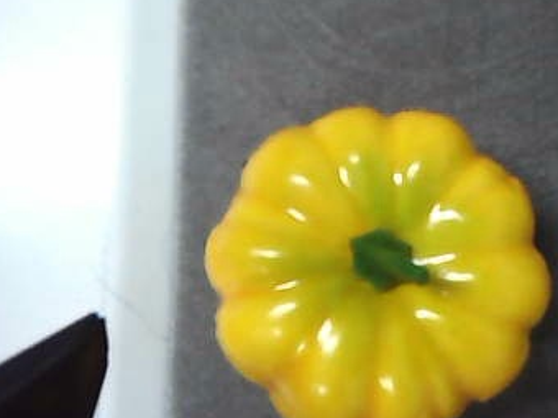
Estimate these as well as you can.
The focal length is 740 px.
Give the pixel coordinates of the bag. I don't see the bag anywhere in the frame.
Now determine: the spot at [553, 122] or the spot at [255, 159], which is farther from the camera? The farther one is the spot at [553, 122].
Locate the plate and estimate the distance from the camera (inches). I don't see any plate in this image.
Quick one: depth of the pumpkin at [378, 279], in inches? I'd say 6.3 inches.
